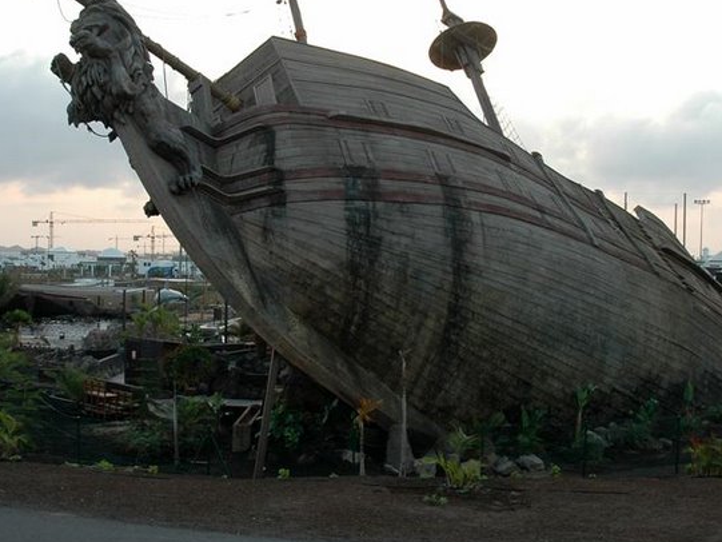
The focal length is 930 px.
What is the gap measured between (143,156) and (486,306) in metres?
6.25

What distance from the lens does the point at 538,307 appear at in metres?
16.8

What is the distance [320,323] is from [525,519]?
546 centimetres

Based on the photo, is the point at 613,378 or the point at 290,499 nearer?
the point at 290,499

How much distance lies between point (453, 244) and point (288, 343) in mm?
3331

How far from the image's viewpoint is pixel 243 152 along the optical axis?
1627 cm

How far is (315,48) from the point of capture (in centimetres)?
1915

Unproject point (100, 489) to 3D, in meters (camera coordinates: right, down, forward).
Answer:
(-3.38, 2.83, 12.07)

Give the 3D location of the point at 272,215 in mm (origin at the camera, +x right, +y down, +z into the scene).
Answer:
(-1421, -894, 15096)

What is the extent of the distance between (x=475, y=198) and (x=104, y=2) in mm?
7064

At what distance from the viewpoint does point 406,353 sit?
15440 mm

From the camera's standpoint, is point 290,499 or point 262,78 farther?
point 262,78

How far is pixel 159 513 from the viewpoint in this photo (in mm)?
10856

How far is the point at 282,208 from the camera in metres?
15.2

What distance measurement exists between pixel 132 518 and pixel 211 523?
0.96 meters

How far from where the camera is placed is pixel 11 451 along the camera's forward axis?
15461 mm

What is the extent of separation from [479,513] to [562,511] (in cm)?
99

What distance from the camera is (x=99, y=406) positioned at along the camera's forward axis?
23.5 metres

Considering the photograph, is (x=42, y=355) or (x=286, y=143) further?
(x=42, y=355)

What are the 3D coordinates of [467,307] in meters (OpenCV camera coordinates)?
(1.82, 0.62, 15.87)

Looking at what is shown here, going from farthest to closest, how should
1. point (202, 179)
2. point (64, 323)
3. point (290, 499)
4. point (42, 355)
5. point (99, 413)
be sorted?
point (64, 323) → point (42, 355) → point (99, 413) → point (202, 179) → point (290, 499)

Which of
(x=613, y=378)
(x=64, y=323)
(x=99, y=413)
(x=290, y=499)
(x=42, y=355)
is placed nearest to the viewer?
(x=290, y=499)

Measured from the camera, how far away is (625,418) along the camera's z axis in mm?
18703
